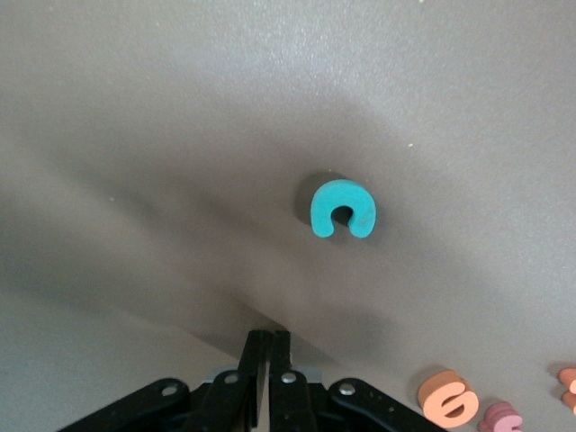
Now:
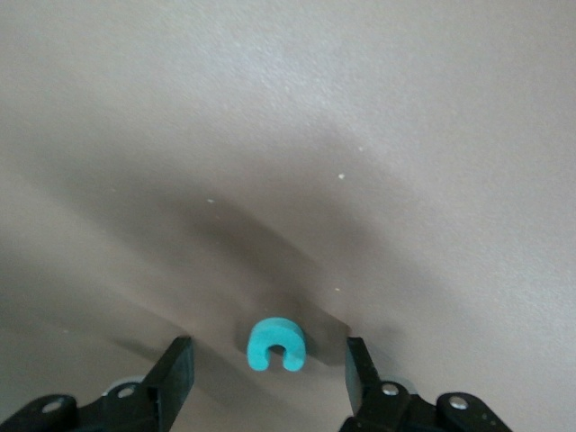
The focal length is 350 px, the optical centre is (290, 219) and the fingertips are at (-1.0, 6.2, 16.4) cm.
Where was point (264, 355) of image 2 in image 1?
[329, 219]
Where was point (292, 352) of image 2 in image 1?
[361, 214]
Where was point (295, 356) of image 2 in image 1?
[365, 219]
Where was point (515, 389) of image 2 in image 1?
out of view
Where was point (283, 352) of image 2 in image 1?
[349, 218]
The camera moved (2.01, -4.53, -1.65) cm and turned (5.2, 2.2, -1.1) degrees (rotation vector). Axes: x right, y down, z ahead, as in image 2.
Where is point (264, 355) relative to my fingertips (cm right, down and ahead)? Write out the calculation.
Match in image 1: (329, 219)
Lens distortion: small
Without the rotation = (329, 219) rotated by (-5.2, -2.2, 1.1) degrees = (315, 251)
Parallax in y = 251 − 355 = -104 px
Pixels from centre = 251 − 219 = 32 px
Depth = (focal length × move down − pixels from centre × move ahead) ÷ parallax = (350 × (-4.53) − 32 × (-1.65)) ÷ (-104) = (-1585.5 − (-52.8)) ÷ (-104) = -1532.7 ÷ (-104) = 14.7 cm
Right of the camera = (x − centre x) × depth ÷ focal length = (264 − 290) × 14.7 ÷ 350 = -1.1 cm
Down from the camera = (y − centre y) × depth ÷ focal length = (355 − 219) × 14.7 ÷ 350 = 5.7 cm
From the fingertips = (right, down, depth) − fingertips = (-1.1, 5.7, 14.7) − (-1.0, 6.2, 16.4) = (-0.1, -0.5, -1.7) cm
Is that point where the fingertips would close? yes
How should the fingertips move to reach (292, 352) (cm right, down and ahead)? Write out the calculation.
Match in image 1: (361, 214)
Lens distortion: small
Without the rotation = (361, 214) rotated by (-5.2, -2.2, 1.1) degrees = (347, 247)
Parallax in y = 247 − 352 = -105 px
Pixels from centre = 247 − 219 = 28 px
Depth = (focal length × move down − pixels from centre × move ahead) ÷ parallax = (350 × (-4.53) − 28 × (-1.65)) ÷ (-105) = (-1585.5 − (-46.2)) ÷ (-105) = -1539.3 ÷ (-105) = 14.7 cm
Right of the camera = (x − centre x) × depth ÷ focal length = (292 − 290) × 14.7 ÷ 350 = 0.1 cm
Down from the camera = (y − centre y) × depth ÷ focal length = (352 − 219) × 14.7 ÷ 350 = 5.6 cm
From the fingertips = (right, down, depth) − fingertips = (0.1, 5.6, 14.7) − (-1.0, 6.2, 16.4) = (1.1, -0.6, -1.7) cm
Is that point where the fingertips would close? yes
